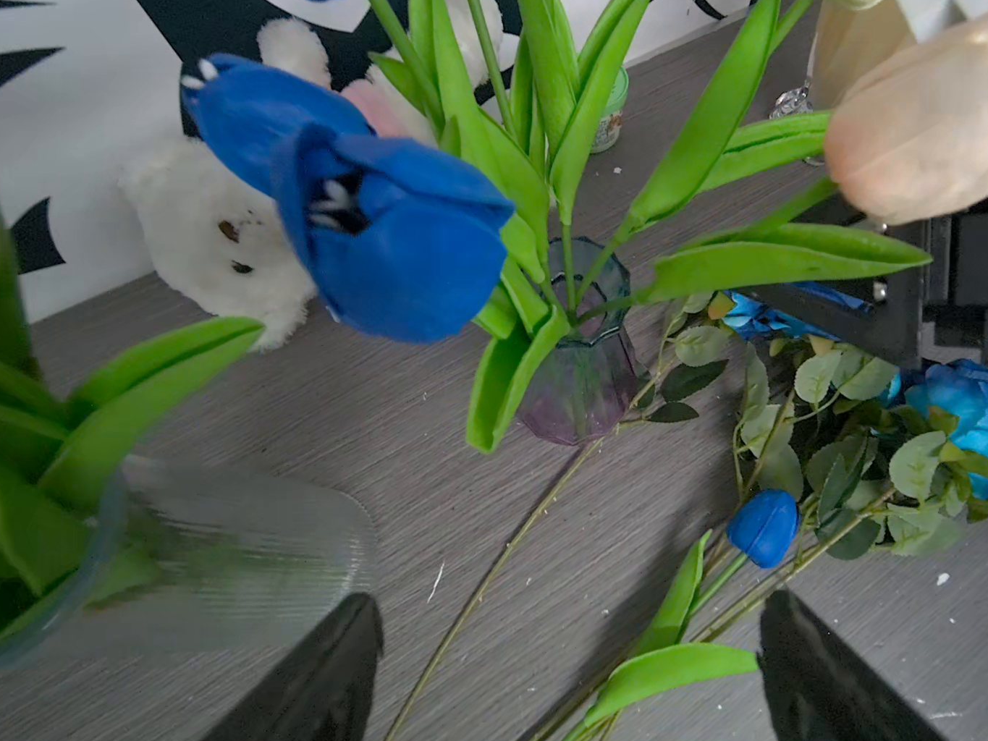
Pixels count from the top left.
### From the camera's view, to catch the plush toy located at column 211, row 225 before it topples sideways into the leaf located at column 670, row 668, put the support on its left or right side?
right

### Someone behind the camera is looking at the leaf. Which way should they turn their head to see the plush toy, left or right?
left

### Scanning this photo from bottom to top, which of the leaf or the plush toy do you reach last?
the plush toy

